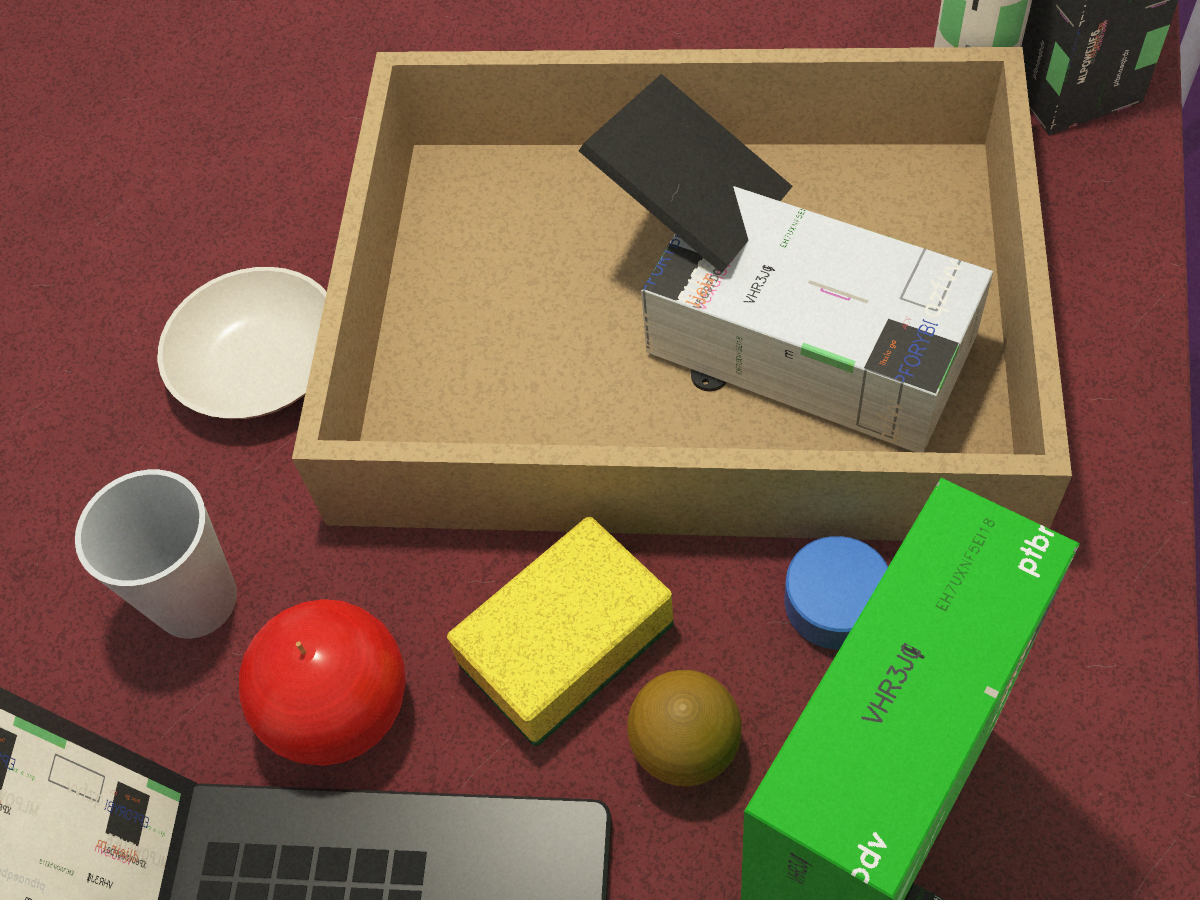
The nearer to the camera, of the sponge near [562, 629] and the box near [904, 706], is the box.
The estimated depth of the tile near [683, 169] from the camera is 813 mm.
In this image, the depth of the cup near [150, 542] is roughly 772 mm.
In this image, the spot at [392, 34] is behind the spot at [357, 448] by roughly 268 mm.
